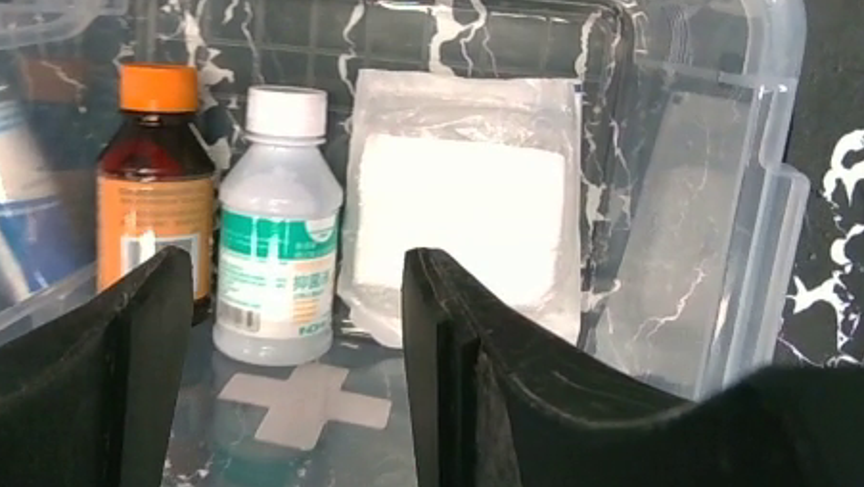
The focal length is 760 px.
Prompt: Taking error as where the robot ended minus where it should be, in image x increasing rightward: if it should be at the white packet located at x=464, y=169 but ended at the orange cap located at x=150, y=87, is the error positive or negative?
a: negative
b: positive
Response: a

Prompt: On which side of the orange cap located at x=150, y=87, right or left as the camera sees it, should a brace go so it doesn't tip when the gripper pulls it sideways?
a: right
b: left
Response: a

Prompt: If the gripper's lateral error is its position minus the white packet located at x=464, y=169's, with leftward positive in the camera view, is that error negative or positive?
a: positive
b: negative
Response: a

